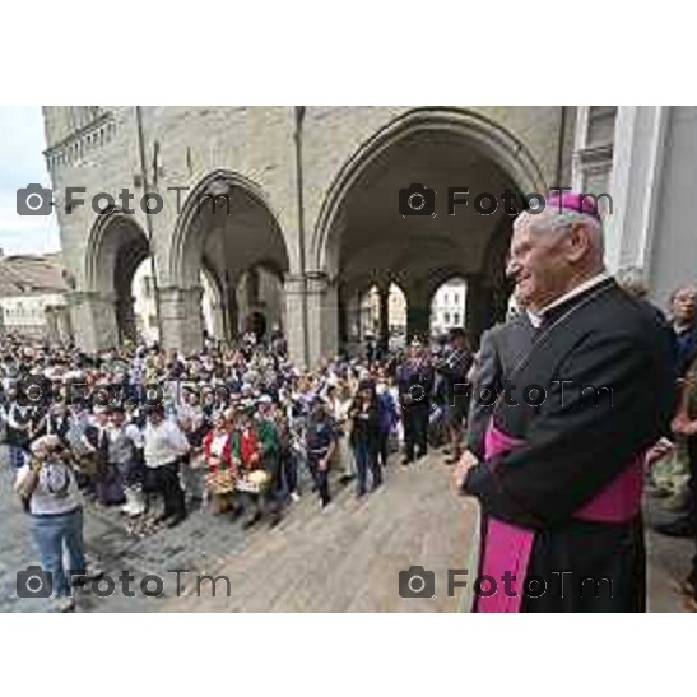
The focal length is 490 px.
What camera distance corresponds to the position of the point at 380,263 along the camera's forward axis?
17.1 metres

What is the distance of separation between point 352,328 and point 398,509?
1995 centimetres

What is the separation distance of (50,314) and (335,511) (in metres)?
16.9

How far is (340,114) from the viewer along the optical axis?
8.43 meters

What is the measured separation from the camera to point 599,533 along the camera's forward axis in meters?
1.18

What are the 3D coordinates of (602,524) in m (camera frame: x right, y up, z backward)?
(0.61, -0.42, -1.17)

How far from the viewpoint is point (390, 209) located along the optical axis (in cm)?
1290

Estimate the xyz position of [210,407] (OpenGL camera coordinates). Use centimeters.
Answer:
(-177, -75, -627)

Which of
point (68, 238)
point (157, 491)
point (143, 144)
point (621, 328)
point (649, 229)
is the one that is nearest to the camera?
point (621, 328)

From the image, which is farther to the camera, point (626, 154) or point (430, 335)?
point (430, 335)

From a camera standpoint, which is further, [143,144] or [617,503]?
[143,144]

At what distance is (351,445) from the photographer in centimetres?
510

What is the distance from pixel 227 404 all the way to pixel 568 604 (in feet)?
16.7

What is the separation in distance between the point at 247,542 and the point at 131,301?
13.9 metres

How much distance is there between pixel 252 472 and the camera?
497cm

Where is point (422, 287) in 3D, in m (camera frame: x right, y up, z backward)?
(2.57, 2.12, -17.19)

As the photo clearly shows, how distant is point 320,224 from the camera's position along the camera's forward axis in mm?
8906

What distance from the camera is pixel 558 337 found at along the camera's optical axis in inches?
44.4

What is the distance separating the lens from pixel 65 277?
14889 millimetres

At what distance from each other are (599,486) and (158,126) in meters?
11.6

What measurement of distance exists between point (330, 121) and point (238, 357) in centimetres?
473

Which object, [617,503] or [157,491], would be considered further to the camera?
[157,491]

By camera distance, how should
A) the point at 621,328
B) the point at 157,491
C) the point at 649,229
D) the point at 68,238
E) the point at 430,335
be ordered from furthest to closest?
the point at 430,335 > the point at 68,238 > the point at 157,491 > the point at 649,229 > the point at 621,328
